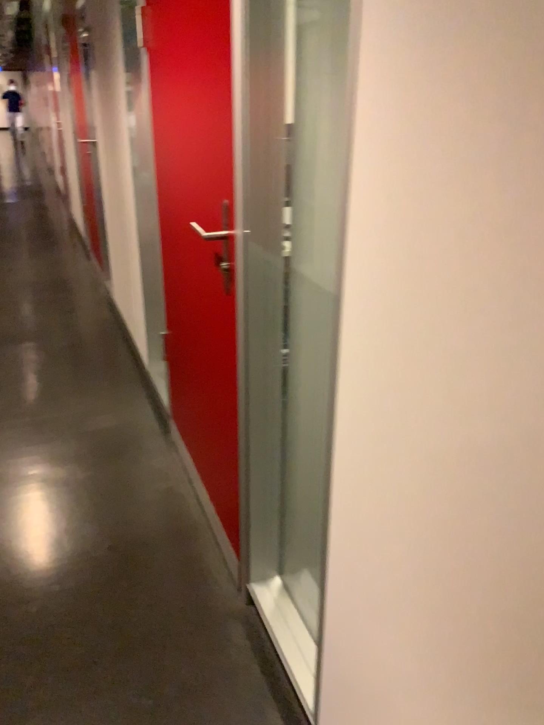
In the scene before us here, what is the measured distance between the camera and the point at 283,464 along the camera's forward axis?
1.55 metres

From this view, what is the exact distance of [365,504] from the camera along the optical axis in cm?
95

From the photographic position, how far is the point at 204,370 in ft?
6.07

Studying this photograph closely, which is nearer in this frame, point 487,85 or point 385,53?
point 487,85

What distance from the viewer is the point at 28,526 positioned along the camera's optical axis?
2062 mm

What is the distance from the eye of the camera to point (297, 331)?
1363 millimetres

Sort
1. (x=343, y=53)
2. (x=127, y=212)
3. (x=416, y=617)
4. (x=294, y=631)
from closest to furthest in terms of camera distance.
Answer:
(x=416, y=617) < (x=343, y=53) < (x=294, y=631) < (x=127, y=212)

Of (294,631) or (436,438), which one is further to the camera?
(294,631)

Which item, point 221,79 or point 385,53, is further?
point 221,79

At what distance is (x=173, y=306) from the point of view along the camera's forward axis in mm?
2238

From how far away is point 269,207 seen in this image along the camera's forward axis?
4.30 feet

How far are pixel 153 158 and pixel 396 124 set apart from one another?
1.84 m

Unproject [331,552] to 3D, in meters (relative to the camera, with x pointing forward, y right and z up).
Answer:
(1.09, 0.11, -0.35)

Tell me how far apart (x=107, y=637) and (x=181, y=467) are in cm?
83

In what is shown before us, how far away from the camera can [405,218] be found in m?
0.74

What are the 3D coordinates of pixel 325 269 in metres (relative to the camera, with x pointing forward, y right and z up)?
(1.24, 0.11, 0.18)

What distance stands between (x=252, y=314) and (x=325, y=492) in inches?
17.4

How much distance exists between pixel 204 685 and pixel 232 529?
43cm

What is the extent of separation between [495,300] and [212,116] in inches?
41.0

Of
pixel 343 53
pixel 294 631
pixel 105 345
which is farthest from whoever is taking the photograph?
pixel 105 345

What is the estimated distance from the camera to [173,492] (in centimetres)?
225

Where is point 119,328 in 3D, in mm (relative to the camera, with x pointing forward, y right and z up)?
(3844, -965, 166)

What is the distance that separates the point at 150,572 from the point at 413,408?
1.37m
